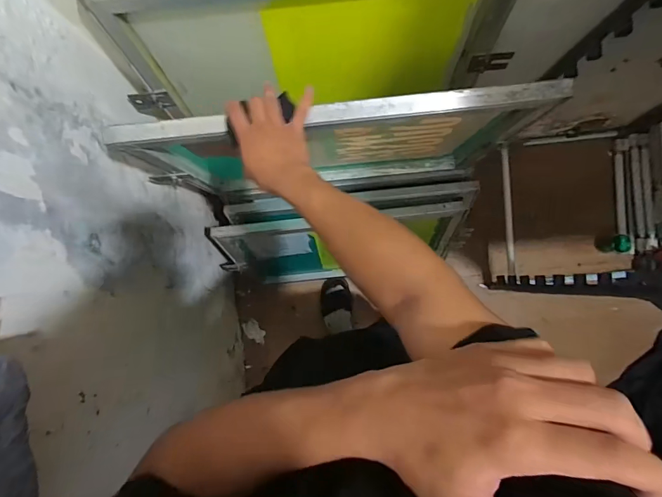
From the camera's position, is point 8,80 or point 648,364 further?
point 648,364

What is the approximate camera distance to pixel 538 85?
1.686 ft

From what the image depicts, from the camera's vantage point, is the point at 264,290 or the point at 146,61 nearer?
the point at 146,61

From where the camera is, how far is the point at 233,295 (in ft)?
4.69

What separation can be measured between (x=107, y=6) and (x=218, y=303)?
833mm

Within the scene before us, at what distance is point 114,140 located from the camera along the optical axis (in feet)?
1.77

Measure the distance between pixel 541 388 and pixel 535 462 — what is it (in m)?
0.03

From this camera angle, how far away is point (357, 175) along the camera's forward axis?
0.98 metres

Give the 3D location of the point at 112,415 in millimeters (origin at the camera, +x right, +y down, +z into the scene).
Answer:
(-366, 280, 630)

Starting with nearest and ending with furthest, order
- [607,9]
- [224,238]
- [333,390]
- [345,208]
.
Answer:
[333,390]
[345,208]
[607,9]
[224,238]

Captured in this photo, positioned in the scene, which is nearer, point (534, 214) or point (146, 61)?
point (146, 61)

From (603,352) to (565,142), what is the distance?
79.1cm

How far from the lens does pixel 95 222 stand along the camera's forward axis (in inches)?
25.03

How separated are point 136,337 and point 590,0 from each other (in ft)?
3.61

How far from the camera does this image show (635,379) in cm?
145.4

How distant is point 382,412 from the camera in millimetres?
234

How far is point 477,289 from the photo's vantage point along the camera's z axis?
4.529 feet

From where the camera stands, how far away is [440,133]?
72.1 cm

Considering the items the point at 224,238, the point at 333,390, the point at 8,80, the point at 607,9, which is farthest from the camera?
the point at 224,238

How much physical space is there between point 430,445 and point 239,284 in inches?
51.10

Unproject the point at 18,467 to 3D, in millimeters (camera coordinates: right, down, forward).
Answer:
(-293, 206, 353)

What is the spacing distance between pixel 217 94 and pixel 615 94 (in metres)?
1.24

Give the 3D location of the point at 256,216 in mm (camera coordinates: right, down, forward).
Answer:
(-207, -89, 1045)
